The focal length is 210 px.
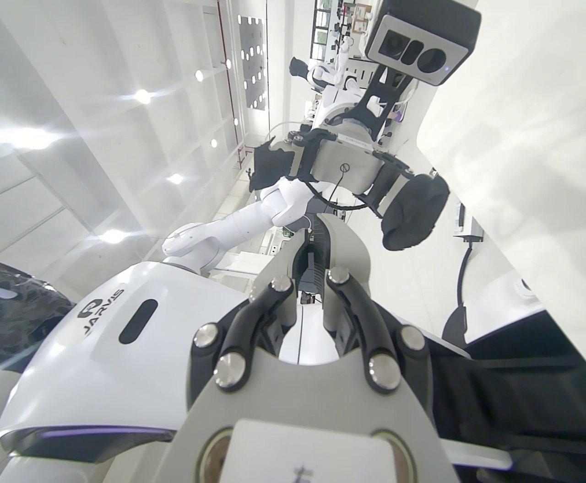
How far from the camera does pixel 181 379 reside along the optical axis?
0.993 feet

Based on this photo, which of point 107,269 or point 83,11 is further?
point 107,269

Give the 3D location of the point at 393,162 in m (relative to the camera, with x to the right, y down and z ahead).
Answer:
(0.074, -0.057, 0.181)

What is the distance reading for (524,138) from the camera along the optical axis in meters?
0.28

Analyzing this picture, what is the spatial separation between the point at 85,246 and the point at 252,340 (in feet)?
18.82

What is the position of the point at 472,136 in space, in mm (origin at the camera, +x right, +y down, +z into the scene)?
(292, -161, 369)

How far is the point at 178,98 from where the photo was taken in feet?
16.20

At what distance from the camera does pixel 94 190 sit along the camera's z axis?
12.743ft

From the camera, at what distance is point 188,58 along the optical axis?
4991mm

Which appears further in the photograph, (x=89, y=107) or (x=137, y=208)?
(x=137, y=208)

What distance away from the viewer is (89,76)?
11.212 ft

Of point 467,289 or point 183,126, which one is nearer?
point 467,289

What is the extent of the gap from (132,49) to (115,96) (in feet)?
3.21

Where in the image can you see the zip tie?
(337, 185)

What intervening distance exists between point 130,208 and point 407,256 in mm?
5454

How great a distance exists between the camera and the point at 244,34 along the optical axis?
6016mm

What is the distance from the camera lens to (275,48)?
19.687ft

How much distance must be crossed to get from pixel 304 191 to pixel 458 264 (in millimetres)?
1163
